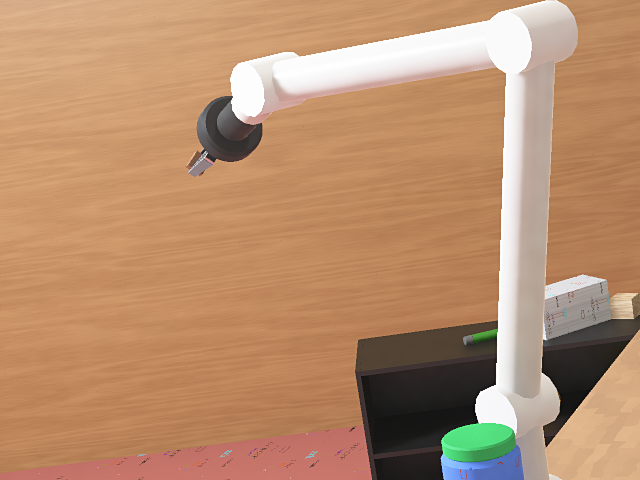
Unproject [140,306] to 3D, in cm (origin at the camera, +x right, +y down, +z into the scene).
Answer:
(-51.3, 19.0, 474.8)

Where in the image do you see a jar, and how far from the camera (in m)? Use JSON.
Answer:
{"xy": [481, 453], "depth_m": 1.606}

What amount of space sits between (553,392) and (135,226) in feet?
10.001

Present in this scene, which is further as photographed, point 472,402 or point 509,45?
point 472,402

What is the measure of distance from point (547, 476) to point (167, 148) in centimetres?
299.5

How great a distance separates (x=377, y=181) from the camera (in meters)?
4.633

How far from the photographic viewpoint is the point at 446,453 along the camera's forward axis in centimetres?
163.0

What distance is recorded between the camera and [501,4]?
4508mm

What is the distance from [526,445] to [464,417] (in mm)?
1170

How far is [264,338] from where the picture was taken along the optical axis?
475.2 centimetres

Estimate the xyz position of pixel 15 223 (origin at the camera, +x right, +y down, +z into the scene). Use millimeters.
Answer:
(-863, -47, 4711)

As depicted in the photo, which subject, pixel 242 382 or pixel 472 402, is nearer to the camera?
pixel 472 402

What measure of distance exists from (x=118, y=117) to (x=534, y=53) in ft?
10.351

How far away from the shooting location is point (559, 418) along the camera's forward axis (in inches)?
111.44

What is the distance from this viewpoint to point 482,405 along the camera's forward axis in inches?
69.01

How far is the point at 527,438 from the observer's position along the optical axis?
174.4 centimetres

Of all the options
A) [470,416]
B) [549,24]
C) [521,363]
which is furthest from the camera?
[470,416]

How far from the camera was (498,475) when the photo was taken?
161.0 cm
